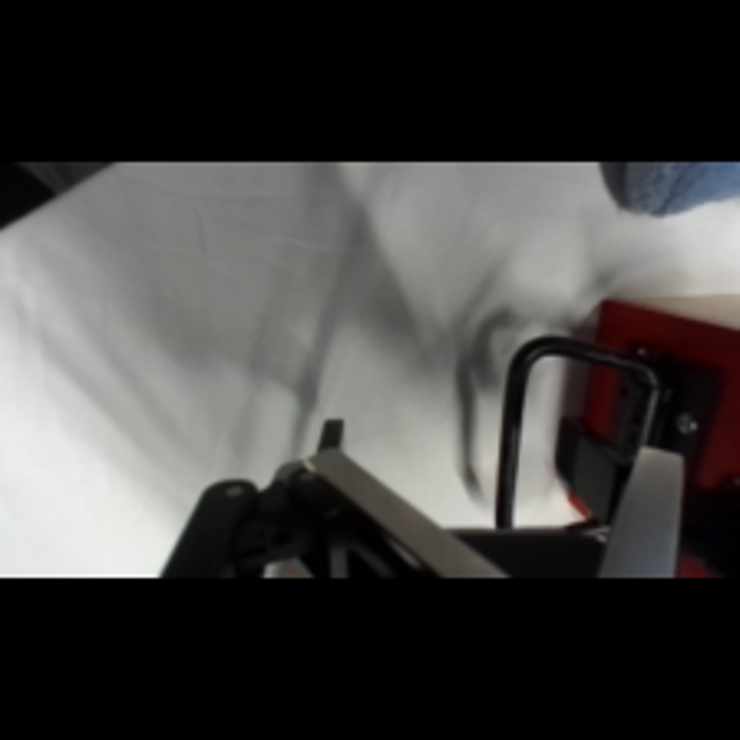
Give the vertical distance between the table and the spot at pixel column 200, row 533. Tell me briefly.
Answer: It's 0.104 metres up.
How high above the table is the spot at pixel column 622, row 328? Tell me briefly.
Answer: It's 0.017 metres up.
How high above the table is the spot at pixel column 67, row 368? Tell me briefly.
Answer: Its height is 0.000 metres.
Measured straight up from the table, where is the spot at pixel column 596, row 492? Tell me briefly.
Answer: It's 0.083 metres up.
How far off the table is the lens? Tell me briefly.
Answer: The camera is at 0.179 metres.
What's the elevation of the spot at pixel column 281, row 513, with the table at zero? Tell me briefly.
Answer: It's 0.095 metres up.
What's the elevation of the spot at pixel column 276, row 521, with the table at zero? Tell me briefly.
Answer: Its height is 0.096 metres.
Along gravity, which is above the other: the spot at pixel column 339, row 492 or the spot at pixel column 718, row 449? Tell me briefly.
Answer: The spot at pixel column 339, row 492 is higher.
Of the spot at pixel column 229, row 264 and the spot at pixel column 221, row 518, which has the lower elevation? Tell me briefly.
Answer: The spot at pixel column 229, row 264 is lower.
